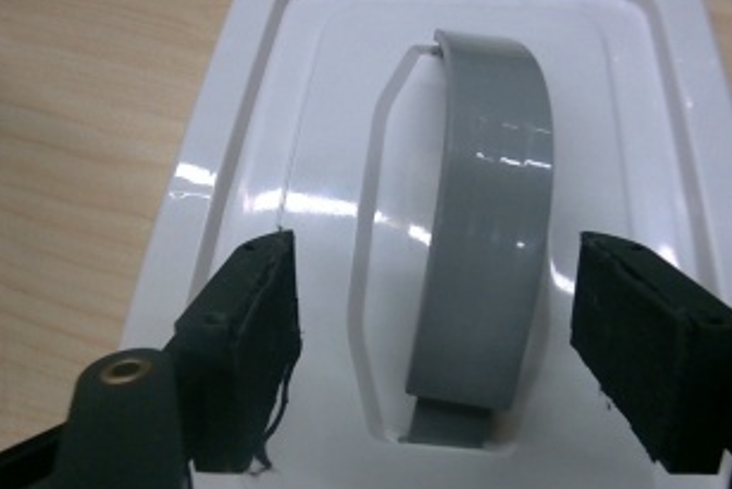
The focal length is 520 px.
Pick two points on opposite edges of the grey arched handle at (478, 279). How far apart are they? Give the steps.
Physical size ≈ 10.7 cm
Opposite edges: (463, 447), (501, 39)
Apparent size = √((501 - 463)² + (447 - 39)²) = 410 px
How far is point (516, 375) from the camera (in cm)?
11.2
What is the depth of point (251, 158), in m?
0.17
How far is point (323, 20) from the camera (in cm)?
18.9
